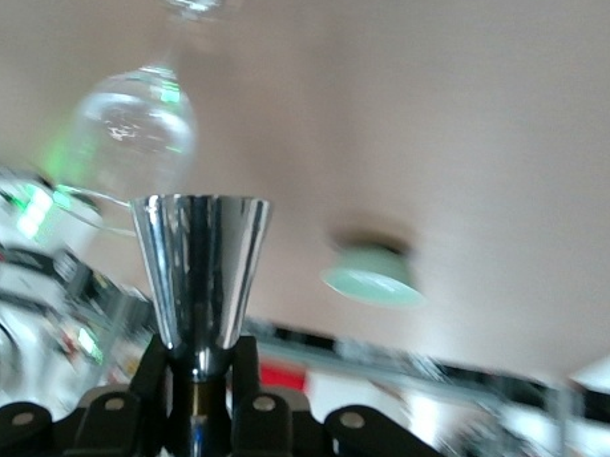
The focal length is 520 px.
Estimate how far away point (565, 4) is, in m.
0.33
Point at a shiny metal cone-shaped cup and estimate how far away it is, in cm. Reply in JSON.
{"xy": [201, 241], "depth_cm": 12.7}
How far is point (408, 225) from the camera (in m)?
0.67
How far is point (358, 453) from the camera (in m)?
0.10
